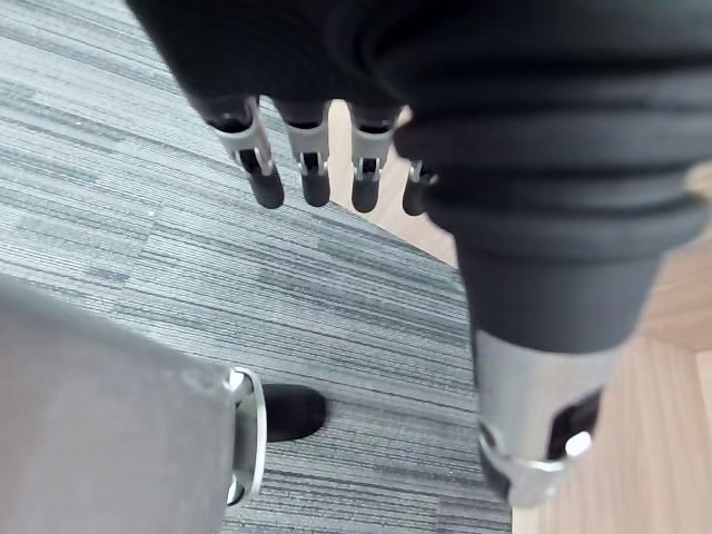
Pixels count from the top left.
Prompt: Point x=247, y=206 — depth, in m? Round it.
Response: 0.52 metres, roughly.

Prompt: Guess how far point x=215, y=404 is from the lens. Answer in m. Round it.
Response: The camera is 0.12 metres from point x=215, y=404.

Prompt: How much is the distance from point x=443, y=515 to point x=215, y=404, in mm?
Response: About 465 millimetres.

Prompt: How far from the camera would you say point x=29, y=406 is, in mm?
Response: The depth is 77 millimetres.

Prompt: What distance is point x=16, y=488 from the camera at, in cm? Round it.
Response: About 7 centimetres from the camera.

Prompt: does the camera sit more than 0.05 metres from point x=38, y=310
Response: Yep

